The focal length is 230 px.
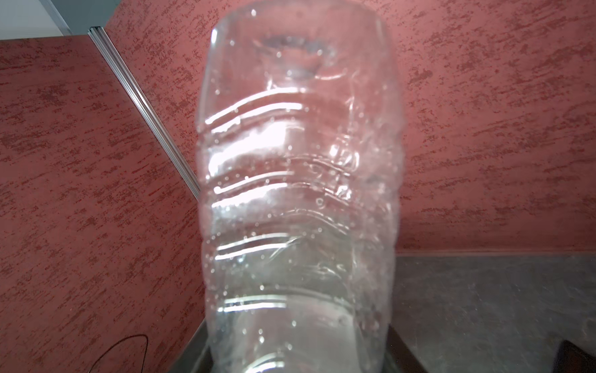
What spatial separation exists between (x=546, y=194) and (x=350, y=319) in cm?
67.7

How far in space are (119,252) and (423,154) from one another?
2.977 ft

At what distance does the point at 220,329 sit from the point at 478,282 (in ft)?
2.239

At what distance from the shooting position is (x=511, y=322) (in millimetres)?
470

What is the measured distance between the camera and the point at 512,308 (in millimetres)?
488

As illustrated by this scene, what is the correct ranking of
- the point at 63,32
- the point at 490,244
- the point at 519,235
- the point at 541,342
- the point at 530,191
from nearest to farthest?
the point at 541,342, the point at 530,191, the point at 519,235, the point at 490,244, the point at 63,32

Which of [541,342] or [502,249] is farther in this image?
[502,249]

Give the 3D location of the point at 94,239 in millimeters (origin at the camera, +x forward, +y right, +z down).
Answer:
(646, -598, 143)

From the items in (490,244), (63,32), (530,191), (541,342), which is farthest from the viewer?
(63,32)

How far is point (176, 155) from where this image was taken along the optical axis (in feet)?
2.844

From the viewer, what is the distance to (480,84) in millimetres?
440

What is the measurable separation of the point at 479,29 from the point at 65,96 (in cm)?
102.7

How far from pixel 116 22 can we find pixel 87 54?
0.141 m

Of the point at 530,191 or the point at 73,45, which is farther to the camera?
the point at 73,45

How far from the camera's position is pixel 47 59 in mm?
608

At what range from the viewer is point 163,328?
766mm

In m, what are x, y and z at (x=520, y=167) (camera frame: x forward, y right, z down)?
(0.491, 0.472, -0.039)

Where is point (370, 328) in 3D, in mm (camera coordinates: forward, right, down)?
(69, 22, 40)

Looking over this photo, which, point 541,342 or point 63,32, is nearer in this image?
point 541,342

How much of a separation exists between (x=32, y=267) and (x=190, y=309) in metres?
0.469

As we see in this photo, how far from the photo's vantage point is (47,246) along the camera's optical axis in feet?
1.856

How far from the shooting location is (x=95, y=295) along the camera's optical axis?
0.631m

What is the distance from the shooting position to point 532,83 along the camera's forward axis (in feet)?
1.365
